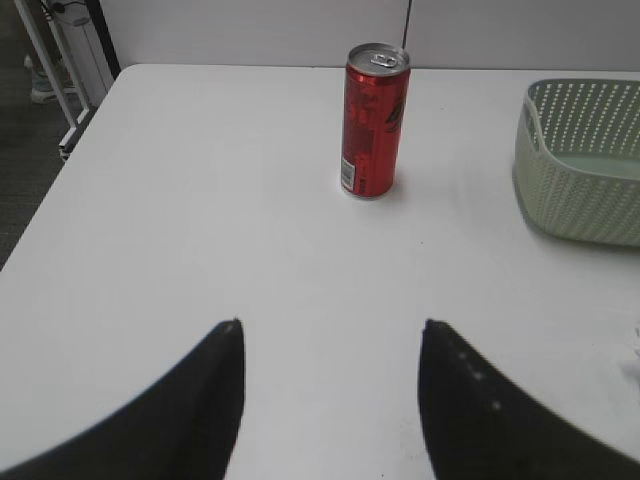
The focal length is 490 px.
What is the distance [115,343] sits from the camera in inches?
16.13

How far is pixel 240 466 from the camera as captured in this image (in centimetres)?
34.1

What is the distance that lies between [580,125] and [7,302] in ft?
1.994

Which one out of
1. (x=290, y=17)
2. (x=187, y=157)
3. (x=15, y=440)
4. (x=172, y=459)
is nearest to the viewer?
(x=172, y=459)

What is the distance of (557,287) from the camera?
439mm

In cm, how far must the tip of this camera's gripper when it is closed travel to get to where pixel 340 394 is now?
27.3

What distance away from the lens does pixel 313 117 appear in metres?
0.632

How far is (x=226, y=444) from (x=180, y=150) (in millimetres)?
527

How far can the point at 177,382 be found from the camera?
0.287 feet

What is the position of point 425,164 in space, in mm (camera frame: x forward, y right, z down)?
(561, 117, -71)

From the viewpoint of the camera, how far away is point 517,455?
0.220ft

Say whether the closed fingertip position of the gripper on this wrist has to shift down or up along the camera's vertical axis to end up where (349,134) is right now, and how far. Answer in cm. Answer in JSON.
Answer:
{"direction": "up", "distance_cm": 12.2}

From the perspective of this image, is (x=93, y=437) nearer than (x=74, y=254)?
Yes

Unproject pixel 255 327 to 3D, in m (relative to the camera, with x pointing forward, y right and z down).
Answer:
(0.417, -0.057, 0.086)

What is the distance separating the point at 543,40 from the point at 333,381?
0.576 m

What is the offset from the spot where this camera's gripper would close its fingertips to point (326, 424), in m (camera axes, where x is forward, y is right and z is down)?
(0.240, 0.000, 0.112)

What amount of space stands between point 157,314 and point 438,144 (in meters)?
0.366

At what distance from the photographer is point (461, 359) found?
96 mm

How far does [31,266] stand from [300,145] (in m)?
0.309

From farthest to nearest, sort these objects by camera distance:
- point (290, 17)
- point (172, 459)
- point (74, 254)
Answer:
point (290, 17) → point (74, 254) → point (172, 459)

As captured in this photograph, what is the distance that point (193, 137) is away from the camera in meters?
0.607

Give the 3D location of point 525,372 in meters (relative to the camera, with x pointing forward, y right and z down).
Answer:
(0.385, 0.158, 0.114)

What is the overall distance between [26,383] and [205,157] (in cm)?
29.6

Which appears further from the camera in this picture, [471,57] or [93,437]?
[471,57]

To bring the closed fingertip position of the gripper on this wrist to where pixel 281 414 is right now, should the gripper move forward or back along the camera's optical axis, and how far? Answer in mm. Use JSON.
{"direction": "forward", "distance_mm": 245}

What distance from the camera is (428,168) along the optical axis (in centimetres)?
55.6

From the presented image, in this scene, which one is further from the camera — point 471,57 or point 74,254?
point 471,57
